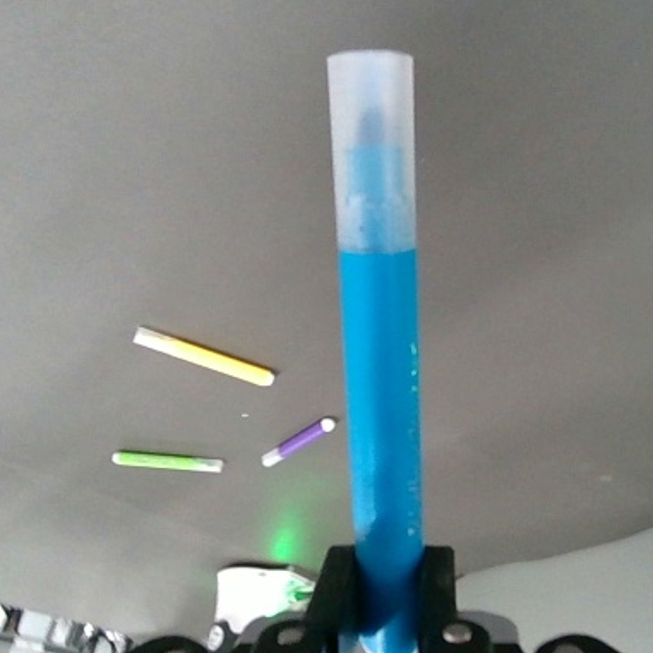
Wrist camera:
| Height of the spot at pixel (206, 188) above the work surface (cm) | 0.0 |
